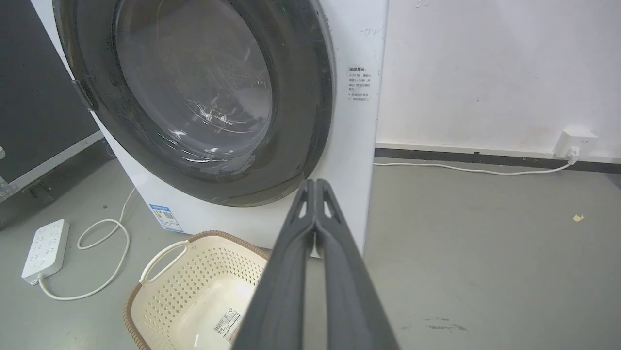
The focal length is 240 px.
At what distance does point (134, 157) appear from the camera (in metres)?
0.509

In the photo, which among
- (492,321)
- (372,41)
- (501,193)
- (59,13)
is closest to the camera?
(372,41)

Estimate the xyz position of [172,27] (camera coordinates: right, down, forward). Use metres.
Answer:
(-0.226, -0.242, 0.389)

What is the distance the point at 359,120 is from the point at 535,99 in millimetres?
790

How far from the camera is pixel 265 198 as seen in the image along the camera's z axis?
17.75 inches

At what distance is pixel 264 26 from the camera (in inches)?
11.51

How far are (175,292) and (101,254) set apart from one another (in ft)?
1.285

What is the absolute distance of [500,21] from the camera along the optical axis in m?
0.659

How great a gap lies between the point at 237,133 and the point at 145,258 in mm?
524

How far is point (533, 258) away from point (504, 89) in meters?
0.524

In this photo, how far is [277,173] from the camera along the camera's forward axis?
1.343 feet

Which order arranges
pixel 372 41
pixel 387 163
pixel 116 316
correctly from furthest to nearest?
pixel 387 163 > pixel 116 316 > pixel 372 41

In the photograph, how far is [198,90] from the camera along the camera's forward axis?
1.506 ft

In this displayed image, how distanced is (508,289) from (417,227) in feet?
0.822

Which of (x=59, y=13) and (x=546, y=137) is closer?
(x=59, y=13)

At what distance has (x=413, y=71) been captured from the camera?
2.618 ft

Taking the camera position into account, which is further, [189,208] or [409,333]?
[189,208]

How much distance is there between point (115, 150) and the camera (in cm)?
56.7

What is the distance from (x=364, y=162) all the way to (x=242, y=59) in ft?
0.869

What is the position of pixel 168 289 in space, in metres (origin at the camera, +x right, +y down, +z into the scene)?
(-0.308, 0.259, 0.518)

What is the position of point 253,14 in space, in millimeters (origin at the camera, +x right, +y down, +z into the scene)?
(-67, -195, 289)

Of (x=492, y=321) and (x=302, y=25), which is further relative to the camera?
(x=492, y=321)

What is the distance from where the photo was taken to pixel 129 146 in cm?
49.1
